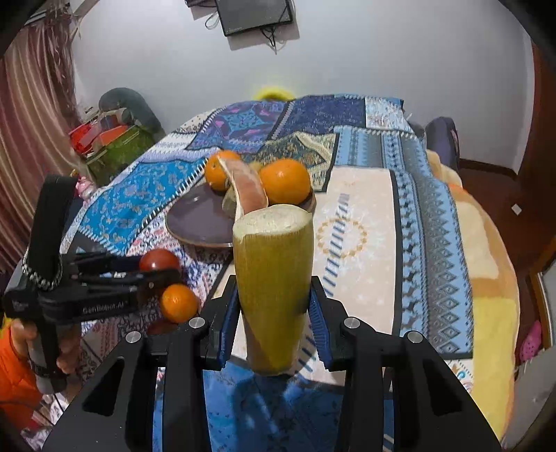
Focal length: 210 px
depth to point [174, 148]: 48.2 cm
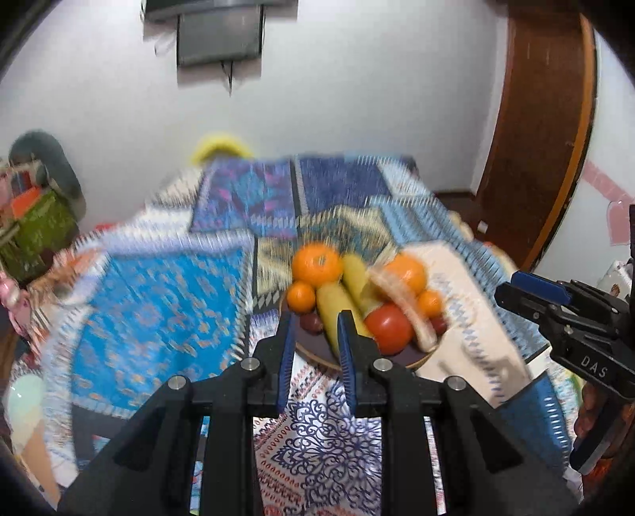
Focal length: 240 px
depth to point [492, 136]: 150.2 cm
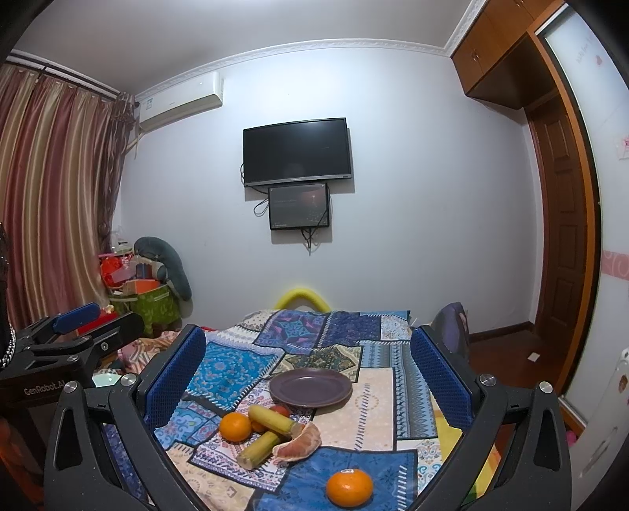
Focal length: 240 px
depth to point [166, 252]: 159.7 cm
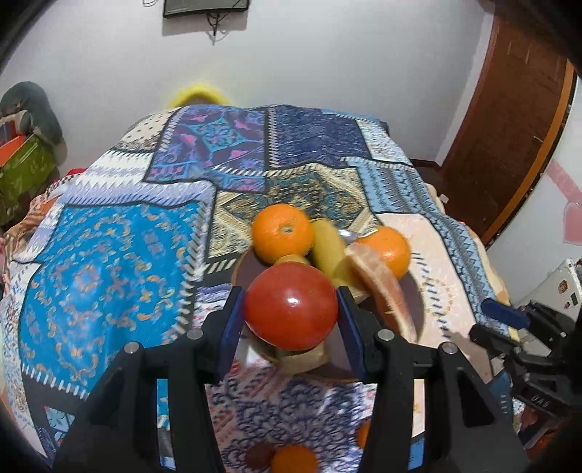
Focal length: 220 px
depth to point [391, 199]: 36.0 cm
